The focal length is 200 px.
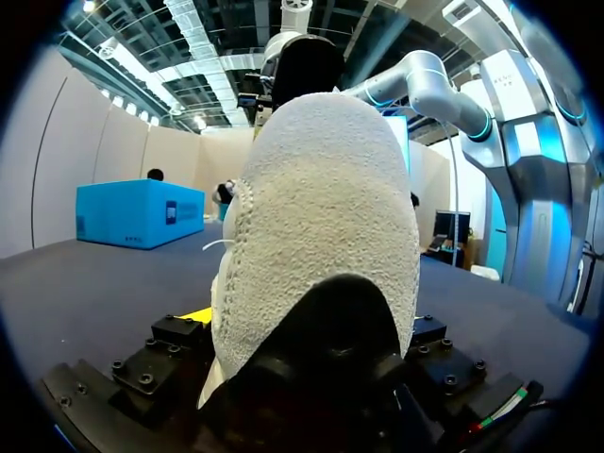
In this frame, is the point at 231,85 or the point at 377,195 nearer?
the point at 377,195

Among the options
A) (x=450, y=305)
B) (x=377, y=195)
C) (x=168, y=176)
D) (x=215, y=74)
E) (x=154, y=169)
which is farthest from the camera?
(x=215, y=74)

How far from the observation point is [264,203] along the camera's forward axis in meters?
0.065

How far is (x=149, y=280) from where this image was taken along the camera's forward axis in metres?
0.186

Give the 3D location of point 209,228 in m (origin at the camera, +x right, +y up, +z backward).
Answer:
(-0.356, 0.009, -0.723)

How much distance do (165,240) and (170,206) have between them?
3.20 inches

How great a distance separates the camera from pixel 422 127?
3744 millimetres

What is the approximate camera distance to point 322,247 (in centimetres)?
6.2

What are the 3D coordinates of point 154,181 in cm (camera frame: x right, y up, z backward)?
(-29.2, 9.9, -31.2)

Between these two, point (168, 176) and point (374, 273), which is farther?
point (168, 176)

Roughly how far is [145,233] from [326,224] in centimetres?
39.8

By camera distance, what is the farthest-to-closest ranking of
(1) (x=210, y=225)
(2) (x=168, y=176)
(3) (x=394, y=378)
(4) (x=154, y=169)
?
(2) (x=168, y=176), (4) (x=154, y=169), (1) (x=210, y=225), (3) (x=394, y=378)

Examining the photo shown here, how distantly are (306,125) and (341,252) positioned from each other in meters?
0.049

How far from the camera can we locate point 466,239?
1.699m

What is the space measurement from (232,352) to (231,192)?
1831 mm

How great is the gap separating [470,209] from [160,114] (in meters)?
7.564

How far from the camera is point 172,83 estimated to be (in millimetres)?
3316

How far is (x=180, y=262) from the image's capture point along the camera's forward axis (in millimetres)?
275

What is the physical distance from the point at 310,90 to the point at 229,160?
98.21 inches

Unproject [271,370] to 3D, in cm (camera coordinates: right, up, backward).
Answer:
(-0.9, -4.2, -4.9)

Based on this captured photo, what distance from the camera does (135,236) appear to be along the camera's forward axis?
0.303 metres

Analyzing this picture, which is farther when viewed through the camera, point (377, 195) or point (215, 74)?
point (215, 74)

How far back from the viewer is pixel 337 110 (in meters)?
0.069
